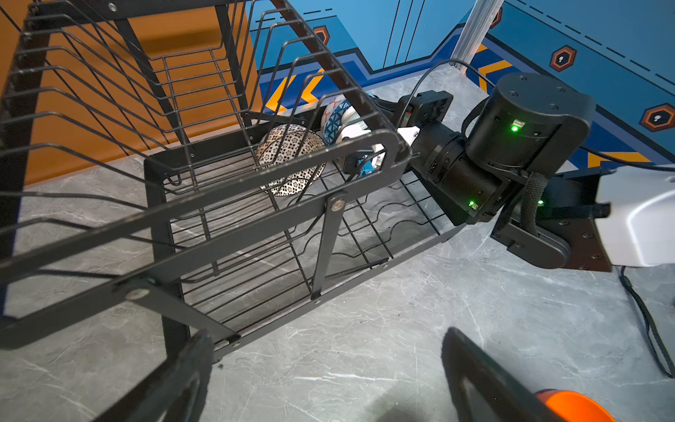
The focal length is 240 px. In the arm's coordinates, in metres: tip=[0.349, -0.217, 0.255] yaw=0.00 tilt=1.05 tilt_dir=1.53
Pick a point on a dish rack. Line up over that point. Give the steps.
Dish rack: at (244, 279)
Going straight down, the gripper lands at: (312, 364)
Error right in the image ≈ -0.099 m
Error up in the image ≈ 0.097 m
Image right, in the arm's axes = (cos(yaw), sin(yaw)) = (cos(0.00), sin(0.00)) = (1.000, 0.000)
Image up, in the arm's axes = (-sin(yaw), cos(yaw)) = (0.000, 1.000)
Move = error right × image right + error up × image up = -0.099 × (1.000, 0.000) + 0.097 × (0.000, 1.000) = (-0.099, 0.097) m
Goal = tip + move = (0.349, -0.217) + (-0.099, 0.097) = (0.250, -0.120) m
Distance to move = √((-0.099)² + 0.097²) = 0.139 m
Lined up already (within 0.02 m)? 0.139 ≥ 0.02, so no
